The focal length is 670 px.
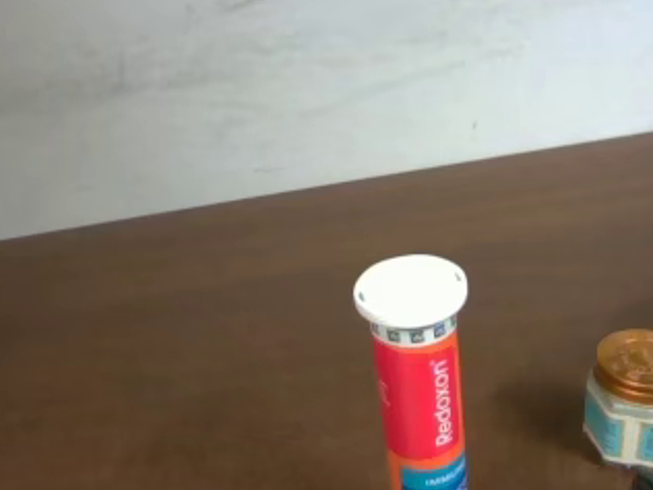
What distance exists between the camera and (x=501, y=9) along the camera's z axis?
575mm

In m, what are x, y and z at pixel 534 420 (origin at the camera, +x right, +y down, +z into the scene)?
(0.102, 0.087, 0.331)

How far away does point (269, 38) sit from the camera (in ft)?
1.898

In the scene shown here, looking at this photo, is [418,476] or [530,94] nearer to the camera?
[418,476]

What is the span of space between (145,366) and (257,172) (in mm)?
260

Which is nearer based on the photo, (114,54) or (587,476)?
(587,476)

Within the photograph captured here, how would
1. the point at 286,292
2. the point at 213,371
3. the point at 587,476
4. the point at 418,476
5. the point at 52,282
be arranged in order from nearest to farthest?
the point at 418,476, the point at 587,476, the point at 213,371, the point at 286,292, the point at 52,282

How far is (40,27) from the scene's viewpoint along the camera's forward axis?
1.858ft

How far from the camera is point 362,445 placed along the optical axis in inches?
13.15

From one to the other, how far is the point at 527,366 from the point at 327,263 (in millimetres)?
183

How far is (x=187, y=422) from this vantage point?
37.0 centimetres

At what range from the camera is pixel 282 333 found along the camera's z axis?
433 mm

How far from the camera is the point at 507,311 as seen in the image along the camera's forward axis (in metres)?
0.416

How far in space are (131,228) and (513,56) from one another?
1.235ft

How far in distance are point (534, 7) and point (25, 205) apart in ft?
1.624

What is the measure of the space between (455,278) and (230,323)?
0.275 metres

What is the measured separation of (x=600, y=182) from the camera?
552 millimetres

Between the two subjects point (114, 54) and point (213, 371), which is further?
point (114, 54)

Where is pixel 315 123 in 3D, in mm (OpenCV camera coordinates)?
(-11, -110, 614)

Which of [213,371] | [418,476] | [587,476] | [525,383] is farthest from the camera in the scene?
[213,371]

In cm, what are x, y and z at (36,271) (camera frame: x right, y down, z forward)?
(-25.2, 2.3, 57.2)

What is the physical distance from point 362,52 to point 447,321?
0.438m

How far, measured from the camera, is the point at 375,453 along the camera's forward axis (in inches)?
12.92
